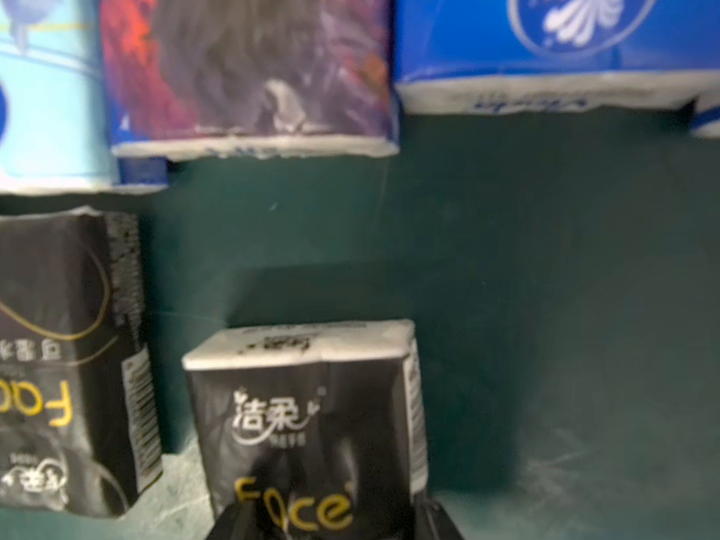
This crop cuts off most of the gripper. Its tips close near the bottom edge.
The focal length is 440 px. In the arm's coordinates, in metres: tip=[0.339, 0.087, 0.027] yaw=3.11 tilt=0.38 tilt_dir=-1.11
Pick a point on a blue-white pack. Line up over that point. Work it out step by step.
Blue-white pack: pixel (568, 6)
Going straight down, the gripper lands at: (317, 538)
Offset right in the picture ≈ 0.038 m
Offset up in the picture ≈ 0.091 m
Picture right, in the arm's axes = (cos(yaw), sin(yaw)) = (cos(3.11), sin(3.11)) = (-1.000, 0.032)
Picture up, in the arm's axes = (-sin(yaw), cos(yaw)) = (-0.032, -1.000)
Move = offset right · picture right + offset up · picture up = 0.038 · (-1.000, 0.032) + 0.091 · (-0.032, -1.000) = (-0.041, -0.090) m
Goal = tip + move = (0.339, 0.087) + (-0.041, -0.090) = (0.298, -0.003) m
Distance to move = √((-0.041)² + (-0.090)²) = 0.099 m
Lined up before moving (within 0.02 m)? 0.099 ≥ 0.02, so no
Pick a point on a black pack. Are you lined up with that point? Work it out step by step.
Black pack: pixel (27, 285)
Going straight down, the gripper lands at: (317, 538)
Offset right in the picture ≈ -0.059 m
Offset up in the picture ≈ 0.050 m
Picture right, in the arm's axes = (cos(yaw), sin(yaw)) = (cos(3.11), sin(3.11)) = (-1.000, 0.032)
Picture up, in the arm's axes = (-sin(yaw), cos(yaw)) = (-0.032, -1.000)
Move = offset right · picture right + offset up · picture up = -0.059 · (-1.000, 0.032) + 0.050 · (-0.032, -1.000) = (0.057, -0.052) m
Goal = tip + move = (0.339, 0.087) + (0.057, -0.052) = (0.396, 0.035) m
Distance to move = √(0.057² + (-0.052)²) = 0.077 m
Lined up (within 0.02 m)? 0.077 ≥ 0.02, so no
